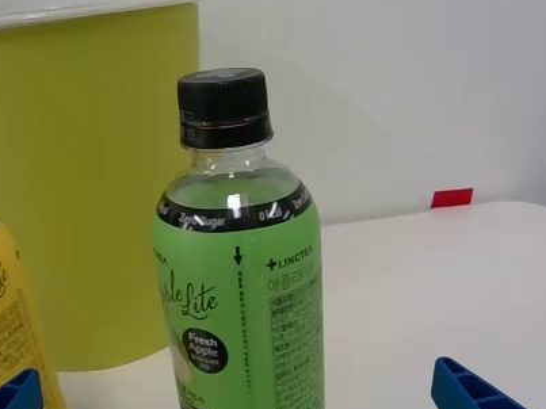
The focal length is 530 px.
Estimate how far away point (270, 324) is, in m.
0.18
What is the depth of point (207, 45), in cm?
46.5
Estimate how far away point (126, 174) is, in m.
0.32
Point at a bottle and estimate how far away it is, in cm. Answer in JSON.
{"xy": [239, 255], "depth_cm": 17.0}
